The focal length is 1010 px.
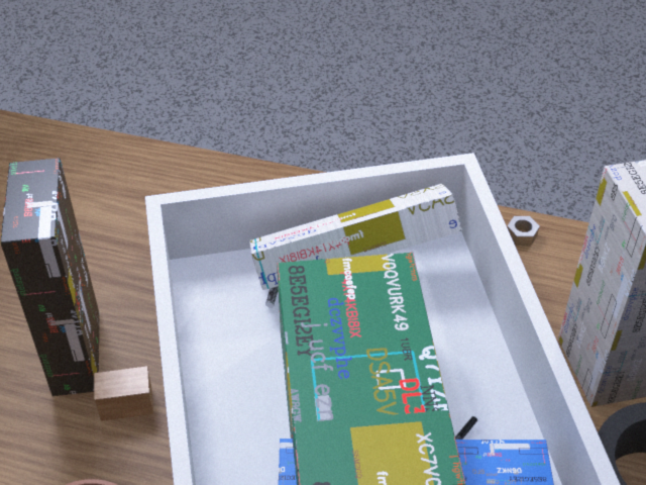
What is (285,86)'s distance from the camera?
7.536 ft

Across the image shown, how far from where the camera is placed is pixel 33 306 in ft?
2.469

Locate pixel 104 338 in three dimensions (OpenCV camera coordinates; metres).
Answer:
(-0.190, 0.084, 0.877)

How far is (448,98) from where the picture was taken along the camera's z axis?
7.431ft

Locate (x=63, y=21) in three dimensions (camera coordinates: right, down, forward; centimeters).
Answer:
(-63.9, -54.2, 247.6)

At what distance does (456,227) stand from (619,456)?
0.226 metres

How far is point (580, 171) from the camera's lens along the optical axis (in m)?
2.100

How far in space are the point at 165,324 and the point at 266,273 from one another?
0.112 m

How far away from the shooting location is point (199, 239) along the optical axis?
0.926 meters

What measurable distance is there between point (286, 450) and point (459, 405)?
159 millimetres

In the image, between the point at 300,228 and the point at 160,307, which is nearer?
the point at 160,307

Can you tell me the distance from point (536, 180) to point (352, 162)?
14.88 inches

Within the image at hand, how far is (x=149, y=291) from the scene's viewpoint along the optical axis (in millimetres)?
915

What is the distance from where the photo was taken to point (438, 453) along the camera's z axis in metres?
0.691

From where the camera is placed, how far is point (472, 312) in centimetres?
89.4

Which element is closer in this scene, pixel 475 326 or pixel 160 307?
pixel 160 307

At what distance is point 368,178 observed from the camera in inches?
35.85

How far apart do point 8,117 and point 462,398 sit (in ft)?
1.906

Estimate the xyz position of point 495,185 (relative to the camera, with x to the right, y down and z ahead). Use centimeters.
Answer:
(35.0, -11.6, 207.1)

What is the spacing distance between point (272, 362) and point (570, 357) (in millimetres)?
251
